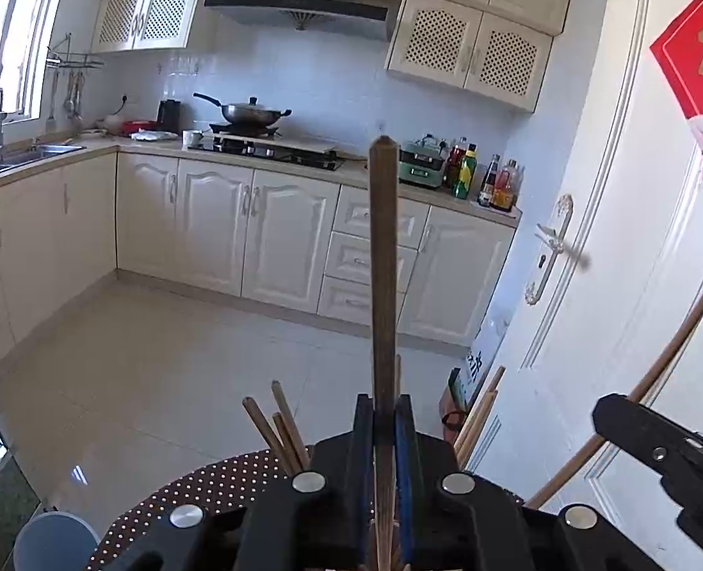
does pixel (479, 53) sit further than 11 ft away from the lens -> No.
How far does the camera sit from pixel (691, 296)? Tell me briefly. -> 1.1 ft, roughly.
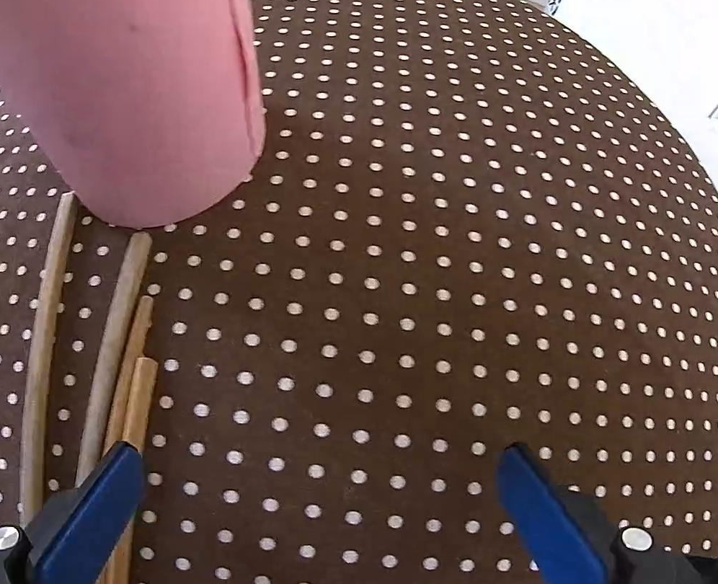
does pixel (450, 246) sit further than 0.7 ft away from the lens -> No.
How far does the camera sit from pixel (557, 513)? Tell me briefly. -> 0.3 ft, roughly.
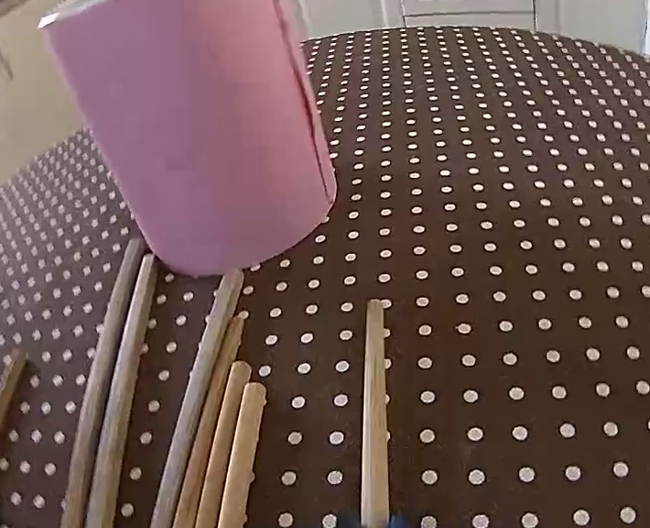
does pixel (525, 197) sit further than 0.3 ft away from the lens -> Yes.
How far does the camera sit from pixel (336, 418)? Tell me briefly. -> 0.5 ft, roughly.
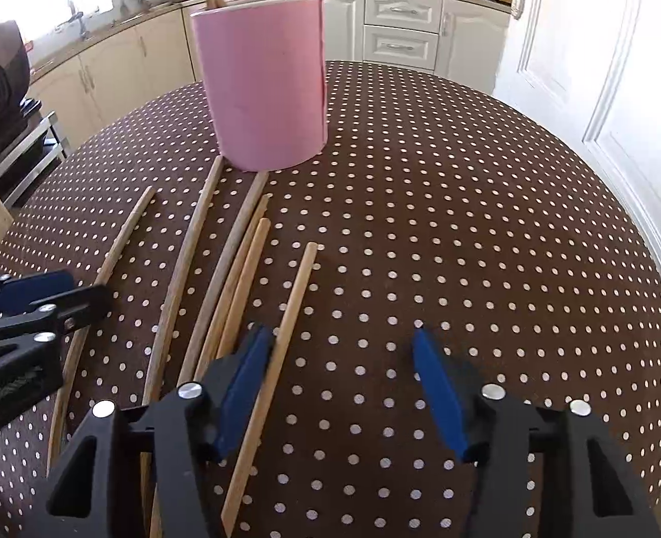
does pixel (499, 307) sit further than 0.8 ft away from the lens -> No.
How far does the camera sit from pixel (395, 319)? Tell me briefly. -> 0.4 ft, roughly.
